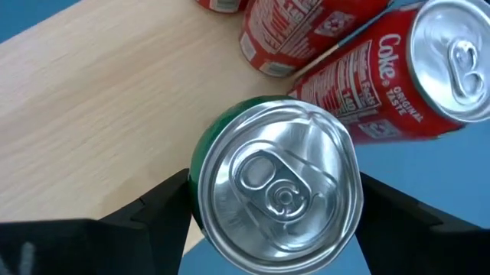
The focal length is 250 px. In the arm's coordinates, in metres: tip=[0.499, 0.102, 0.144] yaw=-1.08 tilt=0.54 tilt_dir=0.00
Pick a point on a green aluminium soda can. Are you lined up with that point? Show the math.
Green aluminium soda can: pixel (274, 178)
Going straight down, the gripper lands at: (273, 181)
Gap right in the image ≈ -0.011 m
Gap up in the image ≈ 0.003 m
Image right, in the arm's axes = (cos(yaw), sin(yaw)) = (cos(-1.08), sin(-1.08)) = (0.471, -0.882)
Image up, in the arm's axes = (-sin(yaw), cos(yaw)) = (0.882, 0.471)
Move = gap right · image right + gap up · image up = -0.011 · (0.471, -0.882) + 0.003 · (0.882, 0.471) = (-0.003, 0.011) m
Target = tip + move = (0.499, 0.102) + (-0.003, 0.011) = (0.496, 0.113) m
Distance to move = √((-0.003)² + 0.011²) = 0.011 m
Lined up (within 0.02 m)? 0.011 < 0.02, so yes
